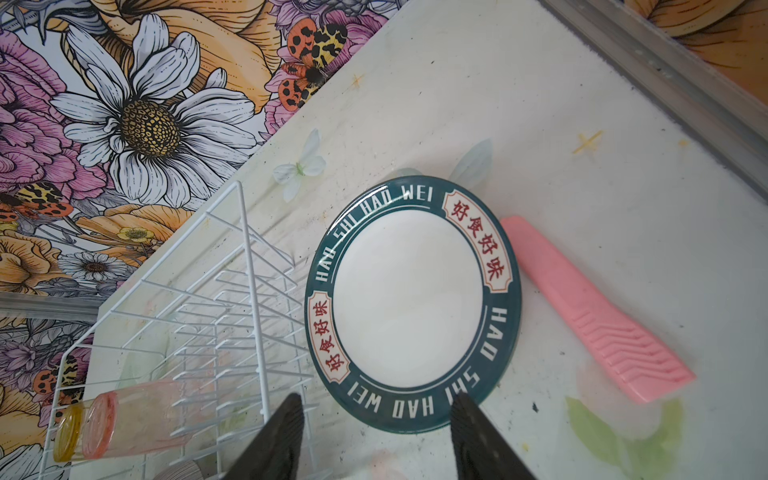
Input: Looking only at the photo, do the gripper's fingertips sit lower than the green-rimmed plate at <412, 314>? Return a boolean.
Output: True.
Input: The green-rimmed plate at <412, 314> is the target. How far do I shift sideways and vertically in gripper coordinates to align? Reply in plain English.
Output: In the tool frame, pointing the fingers straight at the green-rimmed plate at <412, 314> calls for a shift of 3.5 cm right and 6.7 cm down.
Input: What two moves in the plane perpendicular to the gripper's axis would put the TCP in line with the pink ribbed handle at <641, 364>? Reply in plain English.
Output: The sideways and vertical offset from the gripper's axis to the pink ribbed handle at <641, 364> is 16.1 cm right and 4.0 cm down.
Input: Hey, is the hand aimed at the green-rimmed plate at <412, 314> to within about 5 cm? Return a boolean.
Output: false
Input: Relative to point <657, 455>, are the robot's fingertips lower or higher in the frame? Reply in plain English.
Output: In the frame, the robot's fingertips appear higher than point <657, 455>.
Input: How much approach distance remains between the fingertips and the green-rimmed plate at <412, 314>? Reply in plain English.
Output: Along the tool axis, the green-rimmed plate at <412, 314> sits beyond the tool tip by 13.2 cm.
